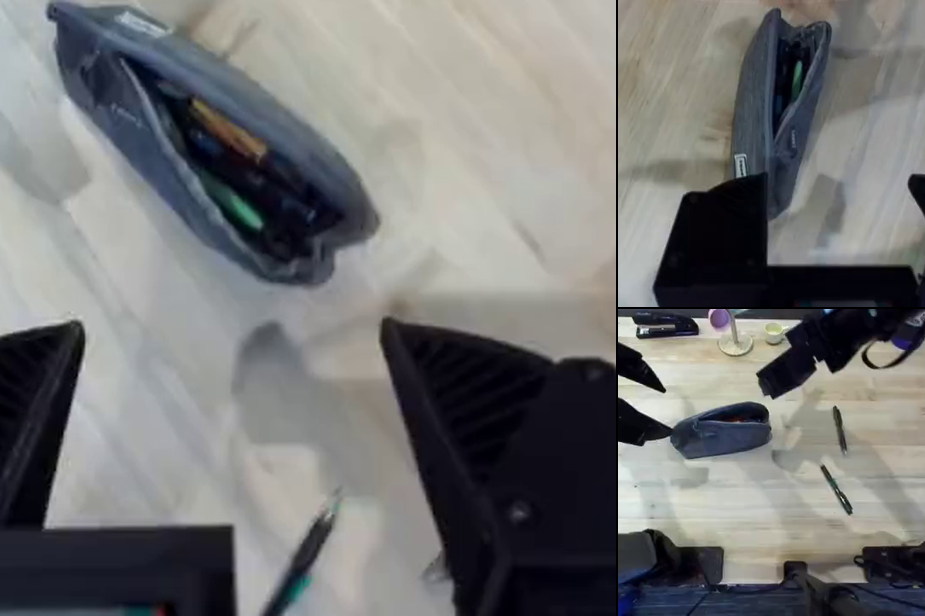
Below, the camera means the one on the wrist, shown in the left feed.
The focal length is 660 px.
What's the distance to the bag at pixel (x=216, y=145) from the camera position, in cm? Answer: about 40.1 centimeters
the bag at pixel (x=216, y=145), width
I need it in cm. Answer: about 9.0 centimeters
